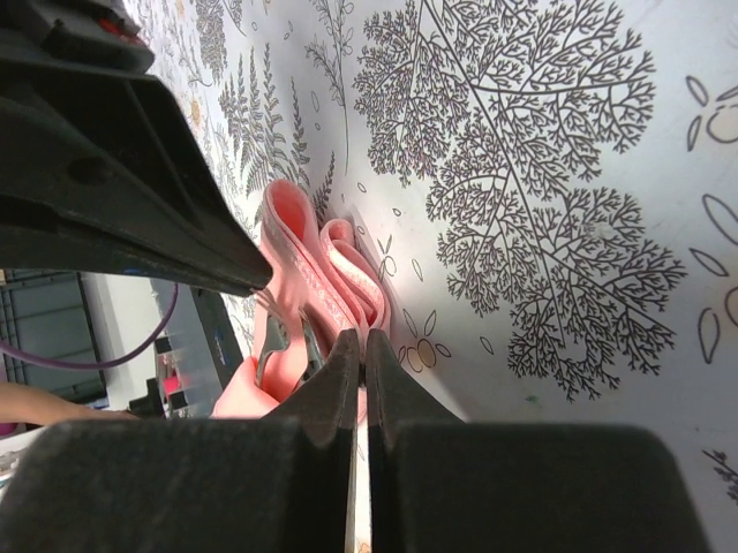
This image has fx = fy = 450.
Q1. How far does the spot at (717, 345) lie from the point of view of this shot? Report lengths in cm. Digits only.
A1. 7.5

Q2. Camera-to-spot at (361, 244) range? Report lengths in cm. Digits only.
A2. 16.7

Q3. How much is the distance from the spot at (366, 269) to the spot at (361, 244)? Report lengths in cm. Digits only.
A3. 1.1

